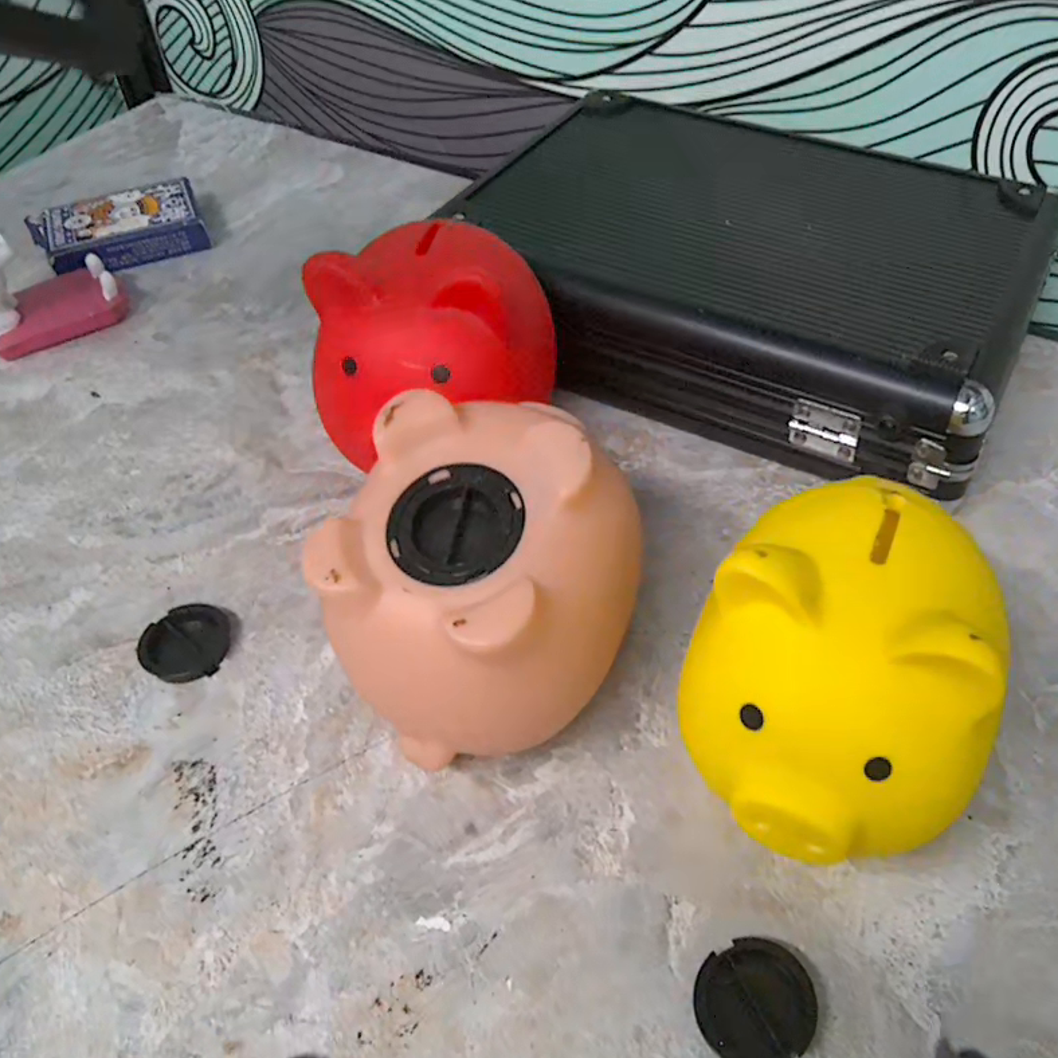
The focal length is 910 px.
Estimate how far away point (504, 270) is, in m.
0.39
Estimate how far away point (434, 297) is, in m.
0.36
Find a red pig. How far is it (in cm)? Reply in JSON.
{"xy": [430, 308], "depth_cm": 35.5}
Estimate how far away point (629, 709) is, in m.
0.35
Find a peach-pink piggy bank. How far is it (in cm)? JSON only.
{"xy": [474, 571], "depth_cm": 27.5}
